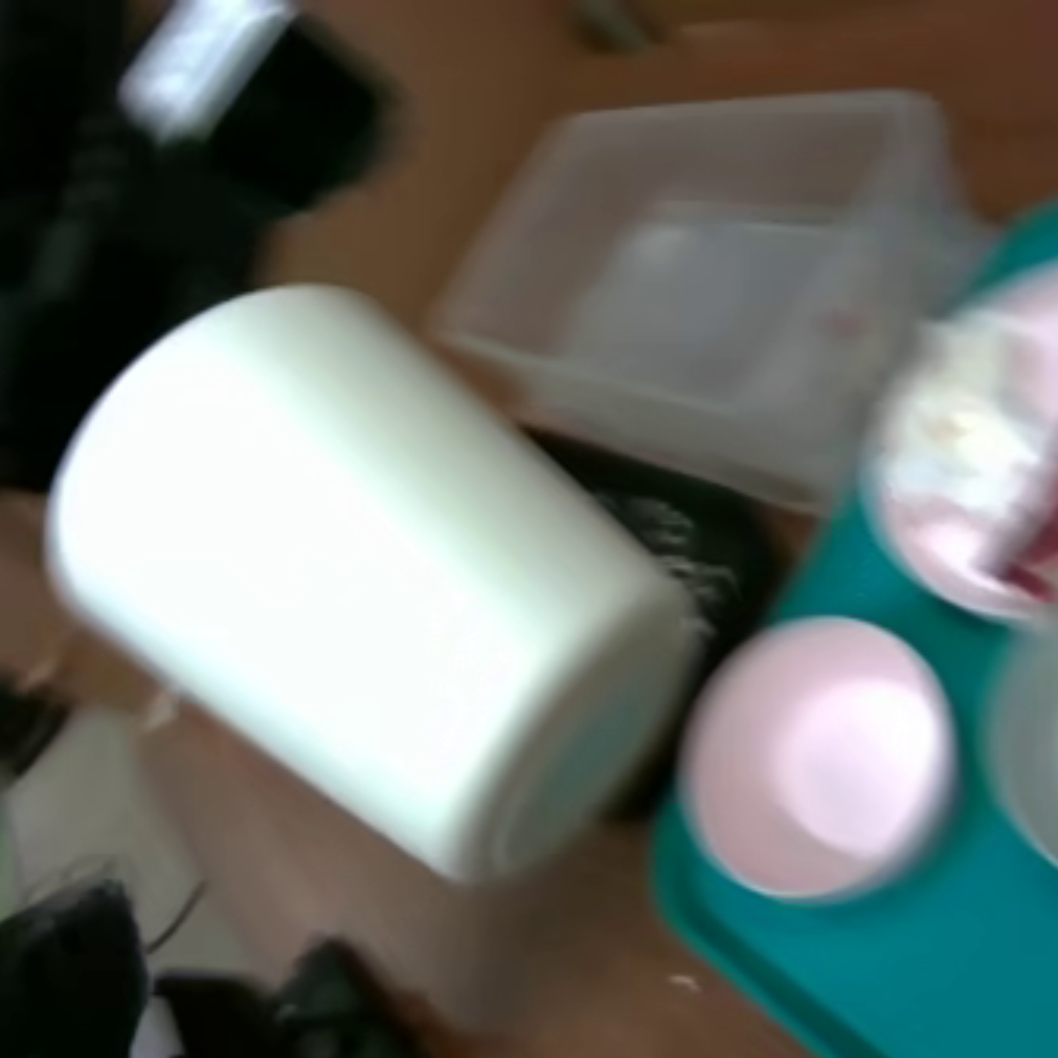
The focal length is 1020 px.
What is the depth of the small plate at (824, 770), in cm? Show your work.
Physical span ≈ 11.6 cm
Edges: (820, 620), (820, 896)
Apparent span = 896 - 620 = 276 px
Depth = focal length · physical span / apparent span = 1020 · 11.6 / 276 = 42.9 cm
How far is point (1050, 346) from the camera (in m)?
0.48
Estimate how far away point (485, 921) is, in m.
0.56
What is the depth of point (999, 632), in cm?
44.5
